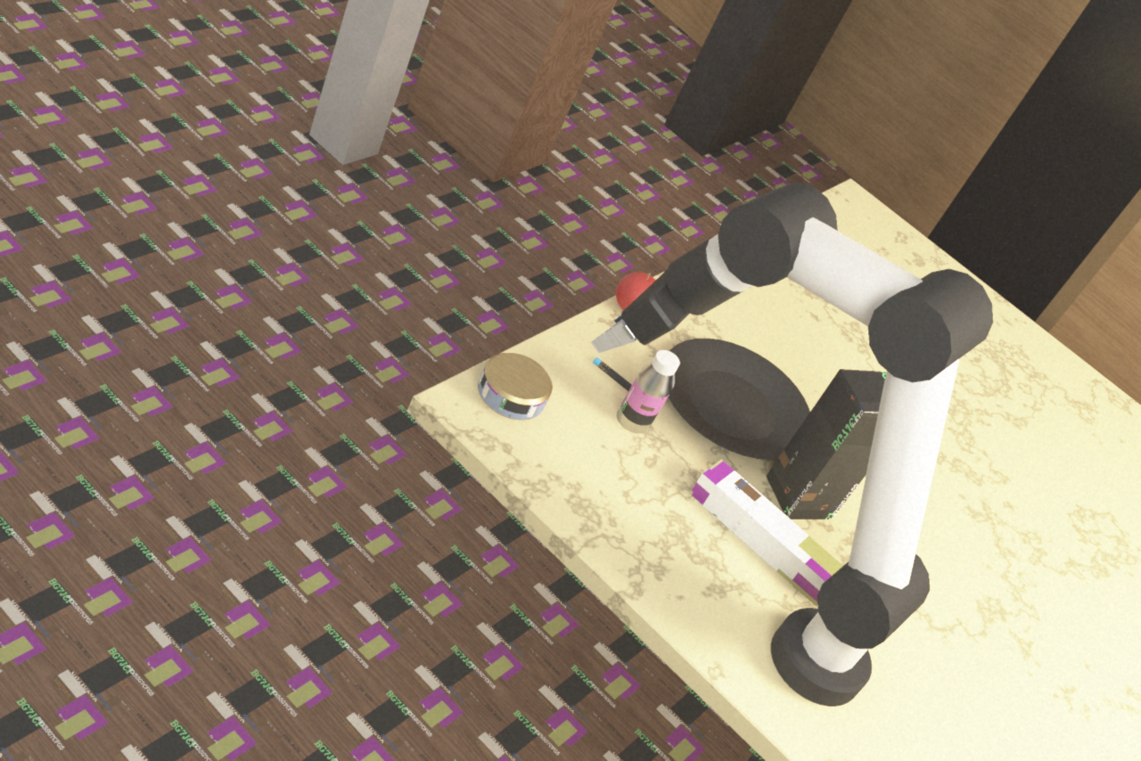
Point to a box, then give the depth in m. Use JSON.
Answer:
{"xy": [765, 529], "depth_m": 1.603}

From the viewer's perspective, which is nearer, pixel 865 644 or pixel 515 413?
pixel 865 644

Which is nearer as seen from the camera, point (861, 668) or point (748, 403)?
point (861, 668)

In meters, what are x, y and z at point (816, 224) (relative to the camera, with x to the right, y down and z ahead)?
(0.239, -0.152, 1.345)

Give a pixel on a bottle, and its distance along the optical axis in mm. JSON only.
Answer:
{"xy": [648, 393], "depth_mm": 1653}

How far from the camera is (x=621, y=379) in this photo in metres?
1.746

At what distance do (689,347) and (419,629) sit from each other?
85.5 centimetres

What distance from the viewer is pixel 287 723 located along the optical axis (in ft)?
7.172

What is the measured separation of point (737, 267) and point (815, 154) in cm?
289.9

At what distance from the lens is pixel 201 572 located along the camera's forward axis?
2325mm

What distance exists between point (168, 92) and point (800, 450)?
2.111 meters

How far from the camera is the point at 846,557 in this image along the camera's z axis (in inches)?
66.01

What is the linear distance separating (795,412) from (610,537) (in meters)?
0.388

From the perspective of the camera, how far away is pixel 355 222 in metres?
3.133

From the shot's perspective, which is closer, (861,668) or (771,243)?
(771,243)

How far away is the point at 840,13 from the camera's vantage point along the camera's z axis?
3940mm

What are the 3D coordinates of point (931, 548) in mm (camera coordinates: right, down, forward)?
(454, 212, 1746)

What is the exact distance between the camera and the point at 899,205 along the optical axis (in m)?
4.052

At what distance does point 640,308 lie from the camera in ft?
4.737
